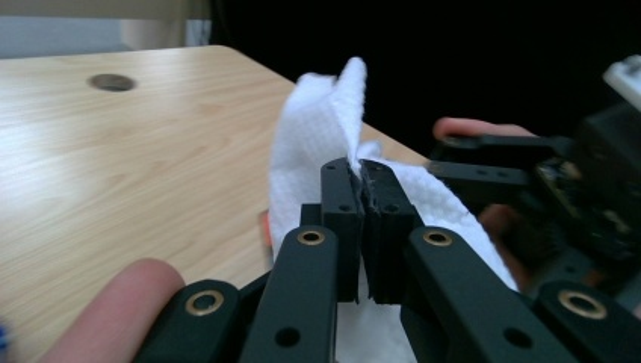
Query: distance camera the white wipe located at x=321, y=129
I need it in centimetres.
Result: 13.1 cm.
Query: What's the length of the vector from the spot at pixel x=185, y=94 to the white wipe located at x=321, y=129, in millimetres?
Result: 348 mm.
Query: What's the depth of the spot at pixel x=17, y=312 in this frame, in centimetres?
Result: 17.8 cm.
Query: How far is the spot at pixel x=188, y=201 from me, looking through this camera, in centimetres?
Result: 27.7 cm.
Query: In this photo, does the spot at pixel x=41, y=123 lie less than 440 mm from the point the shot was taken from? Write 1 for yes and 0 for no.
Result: 1
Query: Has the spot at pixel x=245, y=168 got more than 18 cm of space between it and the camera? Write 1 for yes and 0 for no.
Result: 1
